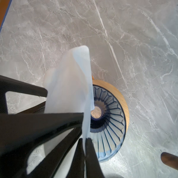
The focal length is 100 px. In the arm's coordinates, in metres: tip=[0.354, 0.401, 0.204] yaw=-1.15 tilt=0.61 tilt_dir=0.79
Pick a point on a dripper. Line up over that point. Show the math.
Dripper: at (108, 120)
Spot straight below the gripper: (98, 119)
Gap right in the picture ≈ 0.019 m
Gap up in the picture ≈ 0.004 m
Picture right, in the arm's axes = (cos(yaw), sin(yaw)) = (cos(-1.15), sin(-1.15)) = (0.408, -0.913)
Picture up, in the arm's axes = (-sin(yaw), cos(yaw)) = (0.913, 0.408)
Move = gap right × picture right + gap up × picture up = 0.019 × (0.408, -0.913) + 0.004 × (0.913, 0.408) = (0.011, -0.016) m
Goal = tip + move = (0.354, 0.401) + (0.011, -0.016) = (0.365, 0.385) m
Length of the move = √(0.011² + (-0.016)²) = 0.019 m
Lined up before moving (within 0.02 m)? 0.019 < 0.02, so yes
